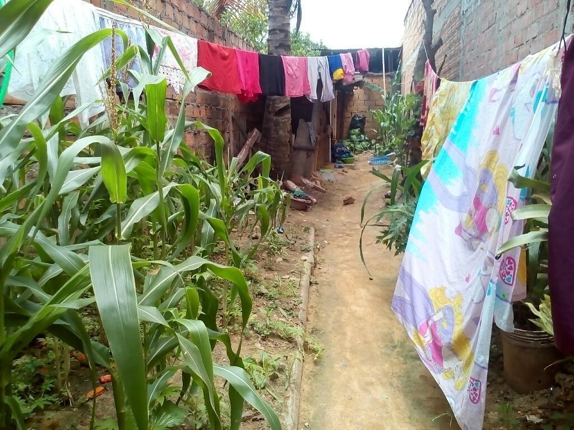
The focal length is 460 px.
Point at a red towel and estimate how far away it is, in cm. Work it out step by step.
Position in the image: (248, 75)
Edge pixels: (246, 51), (250, 101)
Span in pixels = √((250 - 246)² + (101 - 51)²) = 50 px
True span ≈ 54.2 cm
Distance = focal length · true span / span in pixels = 460 · 54.2 / 50 = 498.6 cm
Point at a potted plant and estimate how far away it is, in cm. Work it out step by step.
Position in the image: (537, 299)
Edge pixels: (528, 391), (533, 180)
Span in pixels = √((533 - 528)² + (391 - 180)²) = 211 px
True span ≈ 107.2 cm
Distance = focal length · true span / span in pixels = 460 · 107.2 / 211 = 233.7 cm
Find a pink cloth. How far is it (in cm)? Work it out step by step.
Position in the image: (428, 92)
Edge pixels: (423, 126), (430, 63)
Span in pixels = √((430 - 423)² + (126 - 63)²) = 63 px
True span ≈ 56.9 cm
Distance = focal length · true span / span in pixels = 460 · 56.9 / 63 = 415.5 cm
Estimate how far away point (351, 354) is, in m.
2.950
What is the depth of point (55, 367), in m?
2.203
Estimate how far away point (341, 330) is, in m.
3.185
